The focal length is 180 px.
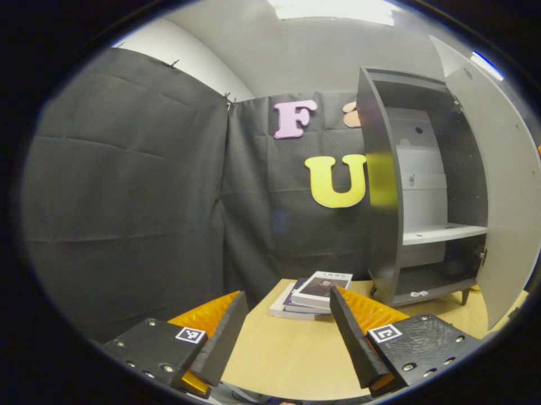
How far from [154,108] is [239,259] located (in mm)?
1068

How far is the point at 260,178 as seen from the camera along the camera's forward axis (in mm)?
1051

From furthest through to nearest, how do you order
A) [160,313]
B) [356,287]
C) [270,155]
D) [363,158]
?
[270,155]
[363,158]
[356,287]
[160,313]

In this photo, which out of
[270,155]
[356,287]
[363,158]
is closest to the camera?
[356,287]

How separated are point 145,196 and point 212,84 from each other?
1593mm

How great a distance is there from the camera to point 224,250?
1040mm

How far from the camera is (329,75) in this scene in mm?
1852

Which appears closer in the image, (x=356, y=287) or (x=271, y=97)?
(x=356, y=287)

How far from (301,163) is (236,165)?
1.282 feet

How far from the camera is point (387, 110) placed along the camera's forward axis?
0.644 meters

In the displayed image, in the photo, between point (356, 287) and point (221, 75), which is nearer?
point (356, 287)

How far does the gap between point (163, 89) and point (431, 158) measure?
139.1cm

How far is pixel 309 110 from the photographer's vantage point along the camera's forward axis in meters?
1.038

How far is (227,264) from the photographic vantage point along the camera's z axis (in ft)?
3.409

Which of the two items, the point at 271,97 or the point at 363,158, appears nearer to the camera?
the point at 363,158

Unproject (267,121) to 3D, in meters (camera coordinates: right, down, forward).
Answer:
(-0.031, -0.619, 1.096)

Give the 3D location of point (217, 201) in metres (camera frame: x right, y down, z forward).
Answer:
(-0.317, -0.009, 1.036)

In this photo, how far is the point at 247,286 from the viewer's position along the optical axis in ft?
3.376

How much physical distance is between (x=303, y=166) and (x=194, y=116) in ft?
2.421

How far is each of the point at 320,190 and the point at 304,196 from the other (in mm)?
97

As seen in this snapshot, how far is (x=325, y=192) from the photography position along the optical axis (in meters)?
0.923

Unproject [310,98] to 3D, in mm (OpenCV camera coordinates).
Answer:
(264, -849, 1060)

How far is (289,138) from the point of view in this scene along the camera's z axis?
1043mm
